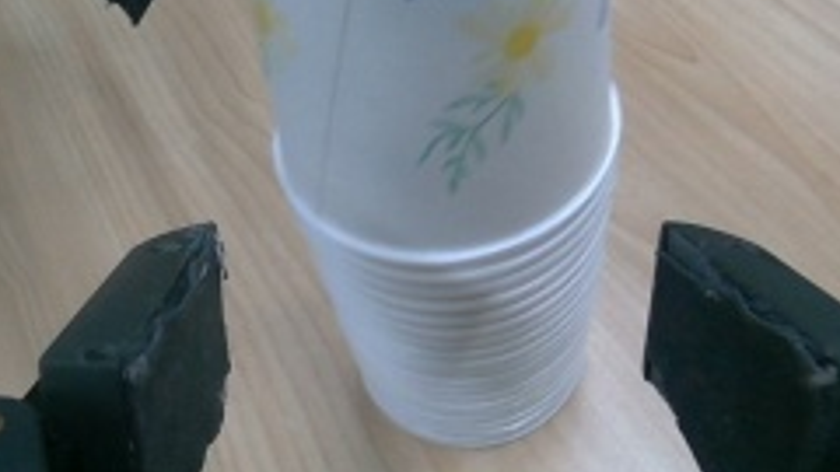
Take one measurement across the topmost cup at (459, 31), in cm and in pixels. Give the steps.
Actual size: about 5.7 cm
Endpoints: (259, 34), (606, 29)
Apparent size = sqrt((606 - 259)^2 + (34 - 29)^2) = 347 px
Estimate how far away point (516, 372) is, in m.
0.19
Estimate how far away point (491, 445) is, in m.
0.23
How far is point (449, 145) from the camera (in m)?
0.12
